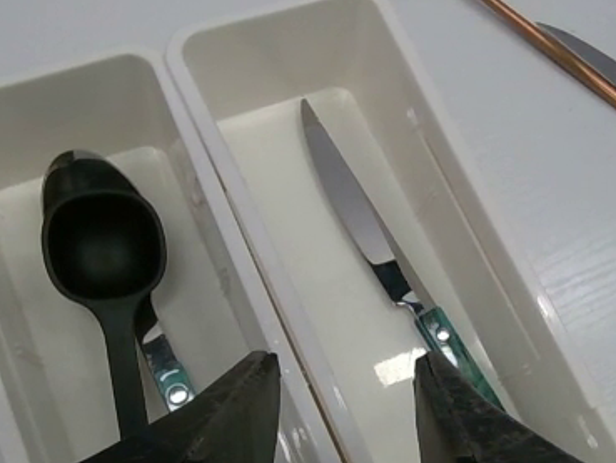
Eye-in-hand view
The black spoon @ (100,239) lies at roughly 0.27 m from the camera.
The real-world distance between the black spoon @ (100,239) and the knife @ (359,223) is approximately 0.11 m.
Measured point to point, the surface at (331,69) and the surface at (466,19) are 0.10 m apart.
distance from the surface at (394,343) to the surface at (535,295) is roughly 0.07 m
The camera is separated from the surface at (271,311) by 0.23 m.
